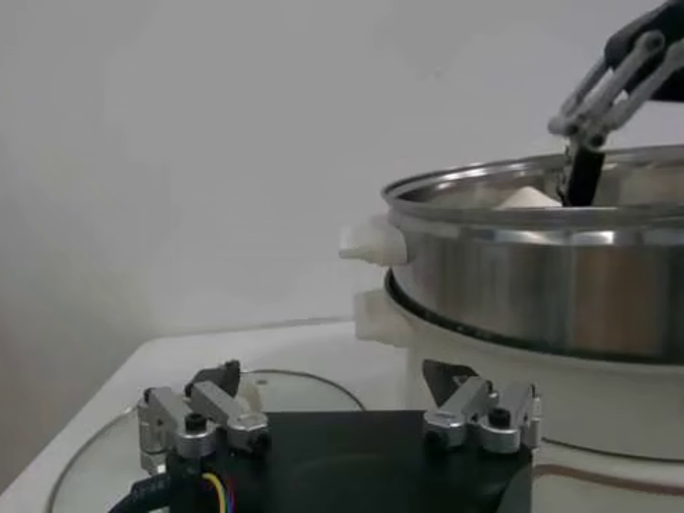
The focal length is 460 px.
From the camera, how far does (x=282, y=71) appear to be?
0.604m

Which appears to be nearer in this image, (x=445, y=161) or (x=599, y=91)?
(x=599, y=91)

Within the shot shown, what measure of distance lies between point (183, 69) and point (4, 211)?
35.3 cm

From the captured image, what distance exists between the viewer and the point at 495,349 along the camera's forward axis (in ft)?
0.816

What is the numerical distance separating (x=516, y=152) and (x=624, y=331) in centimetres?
46.0

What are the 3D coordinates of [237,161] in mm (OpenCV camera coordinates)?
(-147, -133, 634)

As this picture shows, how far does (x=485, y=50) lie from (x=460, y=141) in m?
0.114

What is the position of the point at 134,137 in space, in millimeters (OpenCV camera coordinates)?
(-293, -168, 626)

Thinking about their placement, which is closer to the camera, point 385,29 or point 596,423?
point 596,423

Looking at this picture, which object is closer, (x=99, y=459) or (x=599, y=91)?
(x=599, y=91)

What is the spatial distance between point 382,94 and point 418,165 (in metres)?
0.106

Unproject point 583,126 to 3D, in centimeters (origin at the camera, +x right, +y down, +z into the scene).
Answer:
(12.0, -6.5, 23.7)

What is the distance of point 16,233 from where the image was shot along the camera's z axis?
26.14 inches

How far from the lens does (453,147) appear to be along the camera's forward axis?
2.059ft

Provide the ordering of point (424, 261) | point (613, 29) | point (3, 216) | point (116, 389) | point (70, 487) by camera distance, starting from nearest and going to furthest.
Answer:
point (424, 261)
point (70, 487)
point (116, 389)
point (613, 29)
point (3, 216)

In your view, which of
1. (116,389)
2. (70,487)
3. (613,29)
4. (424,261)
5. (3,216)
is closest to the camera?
(424,261)

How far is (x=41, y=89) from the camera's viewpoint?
609mm

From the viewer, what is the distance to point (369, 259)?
31.1 centimetres

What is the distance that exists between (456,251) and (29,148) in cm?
65.6

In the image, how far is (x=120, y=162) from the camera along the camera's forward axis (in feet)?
2.084

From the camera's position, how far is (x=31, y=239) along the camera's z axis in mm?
666

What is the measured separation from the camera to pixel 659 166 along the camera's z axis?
417mm

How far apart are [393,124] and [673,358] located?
47.2 centimetres
